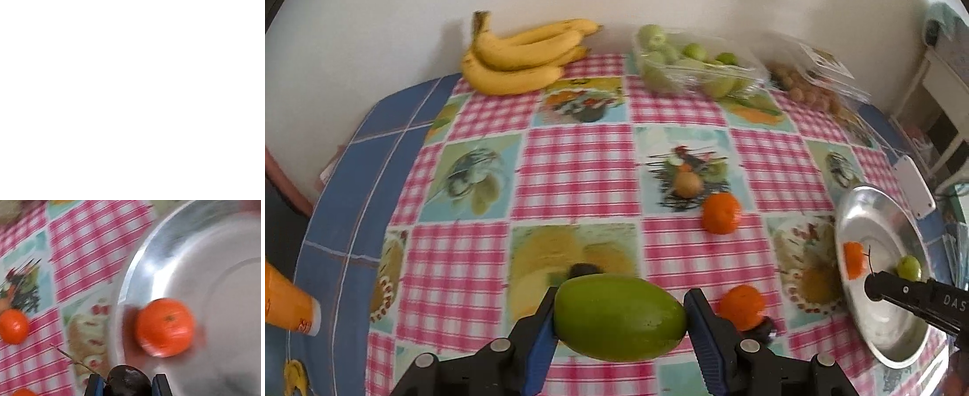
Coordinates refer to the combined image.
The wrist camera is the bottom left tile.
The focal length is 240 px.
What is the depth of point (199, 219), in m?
0.18
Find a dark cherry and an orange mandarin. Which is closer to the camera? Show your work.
Dark cherry: pixel (128, 394), depth ~ 11.6 cm
Orange mandarin: pixel (163, 327), depth ~ 15.2 cm
Depths: 11.6 < 15.2
Answer: dark cherry
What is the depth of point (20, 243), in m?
0.30
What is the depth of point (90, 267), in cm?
23.7
